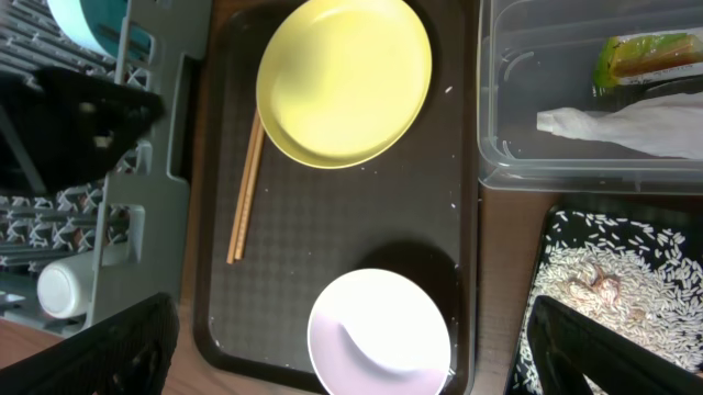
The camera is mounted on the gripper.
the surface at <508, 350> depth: 12 inches
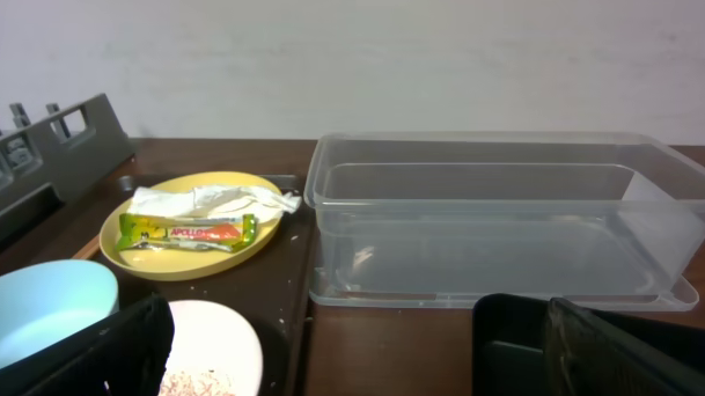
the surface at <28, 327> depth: 11 inches
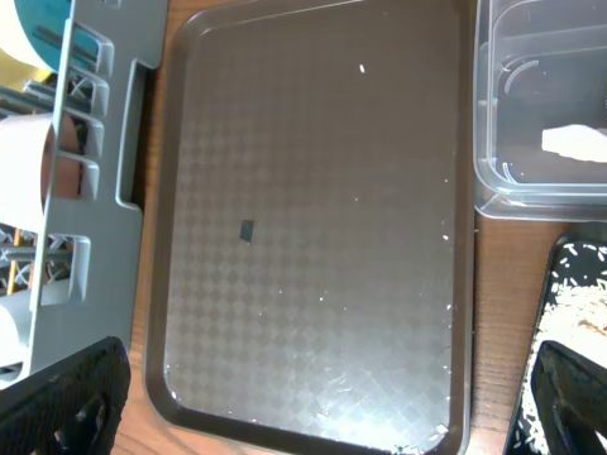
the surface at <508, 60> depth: 12 inches
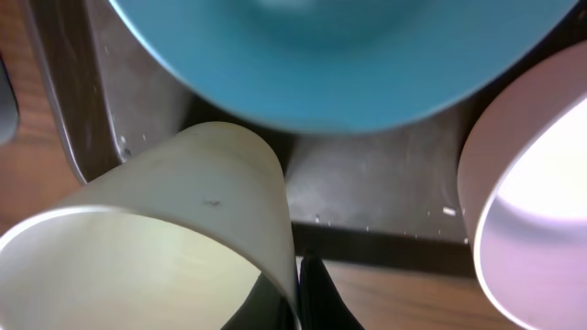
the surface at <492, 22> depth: 3 inches
